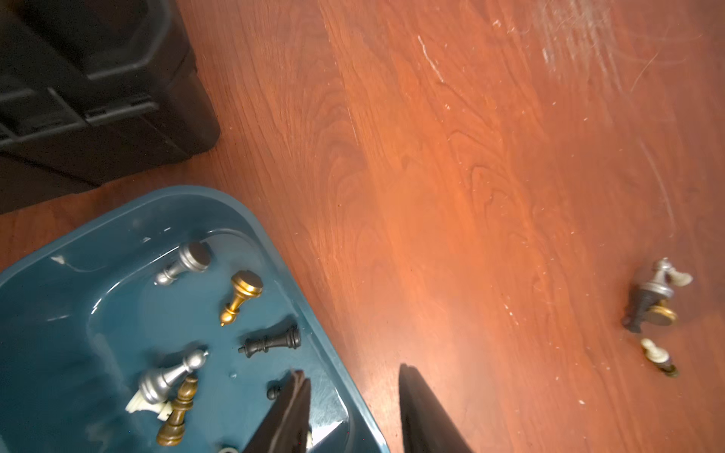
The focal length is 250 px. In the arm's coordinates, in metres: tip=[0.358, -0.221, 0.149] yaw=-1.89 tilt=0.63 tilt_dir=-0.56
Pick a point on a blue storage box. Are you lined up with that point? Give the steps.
Blue storage box: at (59, 314)
Where the gripper would land if it went straight down: (332, 312)
Gap right in the image ≈ -0.186 m
Gap up in the image ≈ 0.008 m
Image right, in the arm's axes = (cos(yaw), sin(yaw)) = (cos(-1.89), sin(-1.89)) = (-0.314, -0.949)
Image up, in the arm's axes = (-sin(yaw), cos(yaw)) = (0.949, -0.314)
Move = gap right × image right + gap up × image up = -0.186 × (-0.314, -0.949) + 0.008 × (0.949, -0.314) = (0.066, 0.174) m
New position = tip + move = (0.358, -0.221) + (0.066, 0.174) = (0.424, -0.047) m
Length of the move = √(0.066² + 0.174²) = 0.186 m
Lined up (within 0.02 m)? 0.186 ≥ 0.02, so no
